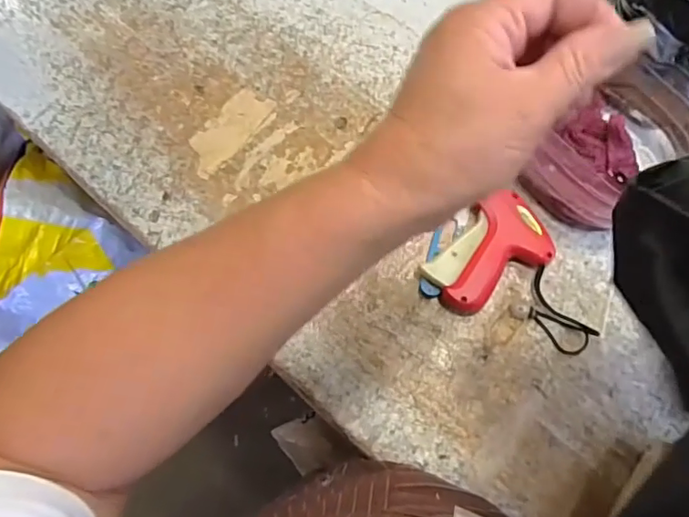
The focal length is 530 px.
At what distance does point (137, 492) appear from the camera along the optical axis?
1.082 m

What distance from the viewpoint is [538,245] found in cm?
49.3

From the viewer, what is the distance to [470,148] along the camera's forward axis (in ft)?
0.626

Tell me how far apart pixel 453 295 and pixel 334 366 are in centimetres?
12.5

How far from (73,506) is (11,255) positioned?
48.7cm

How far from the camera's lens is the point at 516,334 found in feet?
1.625

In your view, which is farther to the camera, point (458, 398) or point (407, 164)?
point (458, 398)

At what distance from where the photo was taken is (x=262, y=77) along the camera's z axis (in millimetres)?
594

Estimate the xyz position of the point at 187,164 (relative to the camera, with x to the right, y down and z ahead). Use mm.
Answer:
(-165, -100, 563)

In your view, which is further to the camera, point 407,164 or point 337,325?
point 337,325

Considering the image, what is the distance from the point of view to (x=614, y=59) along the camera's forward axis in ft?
0.659

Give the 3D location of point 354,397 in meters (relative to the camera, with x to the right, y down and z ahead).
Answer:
(0.010, 0.122, 0.482)

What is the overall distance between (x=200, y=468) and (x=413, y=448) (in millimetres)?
846

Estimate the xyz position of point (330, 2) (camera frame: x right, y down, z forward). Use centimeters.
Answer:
(-1.6, -30.9, 62.6)

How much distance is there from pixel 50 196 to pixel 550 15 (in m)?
0.622

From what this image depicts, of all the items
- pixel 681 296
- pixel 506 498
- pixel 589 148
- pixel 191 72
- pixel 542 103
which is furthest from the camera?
pixel 191 72

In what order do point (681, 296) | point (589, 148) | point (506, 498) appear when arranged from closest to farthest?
point (681, 296), point (506, 498), point (589, 148)

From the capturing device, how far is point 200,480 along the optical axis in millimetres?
1172

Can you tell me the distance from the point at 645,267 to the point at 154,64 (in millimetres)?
560

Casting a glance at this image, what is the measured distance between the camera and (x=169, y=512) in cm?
112.9

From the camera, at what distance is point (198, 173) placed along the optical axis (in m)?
0.559

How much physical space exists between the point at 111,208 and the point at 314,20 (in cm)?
31.5

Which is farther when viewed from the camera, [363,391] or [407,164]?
[363,391]
